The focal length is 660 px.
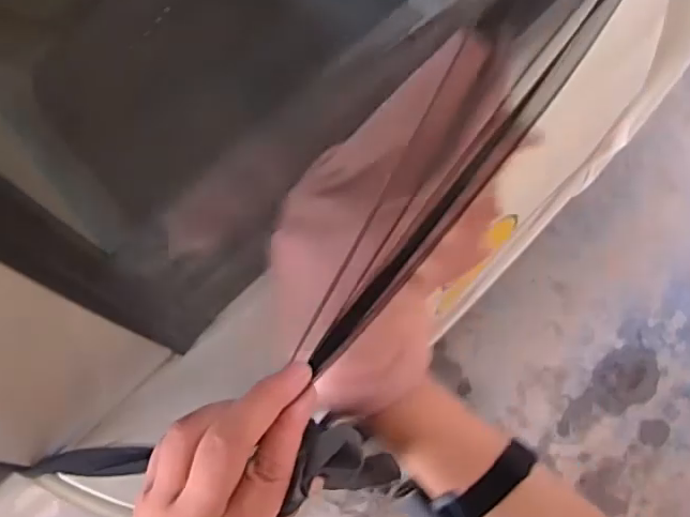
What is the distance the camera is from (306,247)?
374 mm

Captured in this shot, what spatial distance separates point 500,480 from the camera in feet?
1.255

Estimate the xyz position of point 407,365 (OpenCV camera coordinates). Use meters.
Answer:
(0.038, 0.066, 0.403)

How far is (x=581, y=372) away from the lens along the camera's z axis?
1.267 metres

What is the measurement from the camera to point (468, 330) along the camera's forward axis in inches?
53.32

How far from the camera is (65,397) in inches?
14.00

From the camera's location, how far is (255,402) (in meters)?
0.275

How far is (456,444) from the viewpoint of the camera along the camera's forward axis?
400 mm

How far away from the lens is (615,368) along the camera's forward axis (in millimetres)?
1255

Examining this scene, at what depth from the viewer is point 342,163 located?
371 mm
